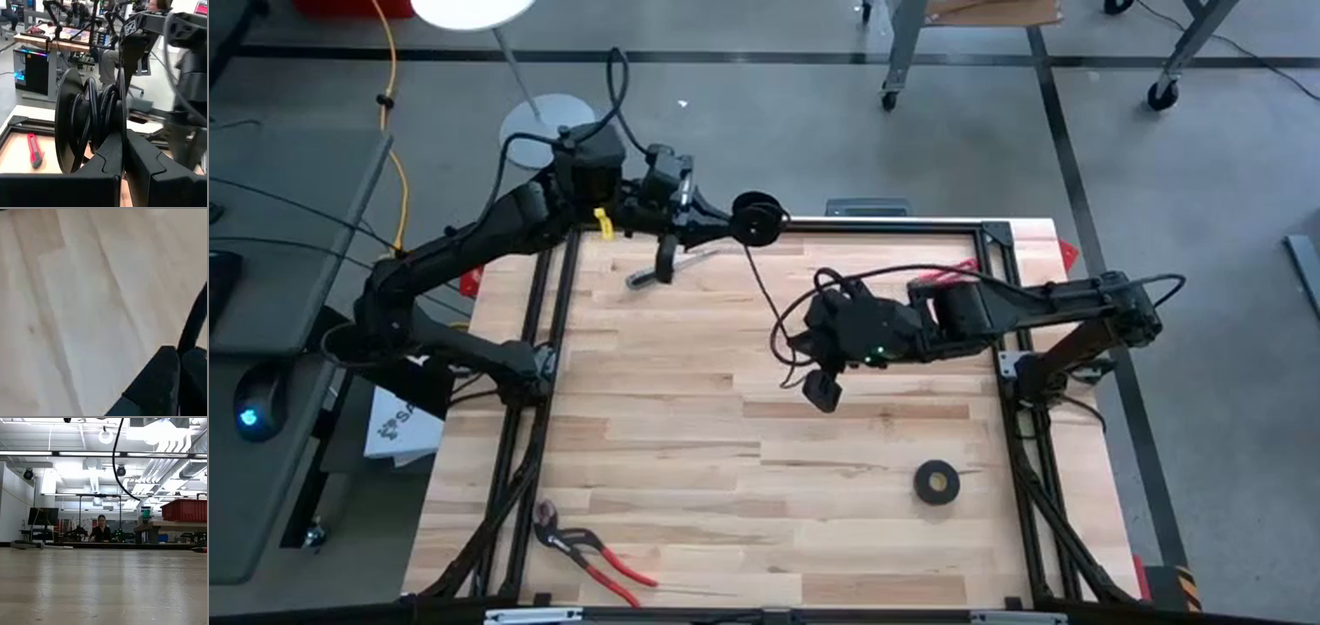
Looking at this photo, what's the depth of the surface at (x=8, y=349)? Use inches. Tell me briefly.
18.5 inches.
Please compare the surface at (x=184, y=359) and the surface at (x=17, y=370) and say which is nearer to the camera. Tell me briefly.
The surface at (x=184, y=359), I think.
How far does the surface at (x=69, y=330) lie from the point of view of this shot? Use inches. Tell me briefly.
18.4 inches, roughly.
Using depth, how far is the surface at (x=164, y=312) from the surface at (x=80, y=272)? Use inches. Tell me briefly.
That's roughly 5.0 inches.
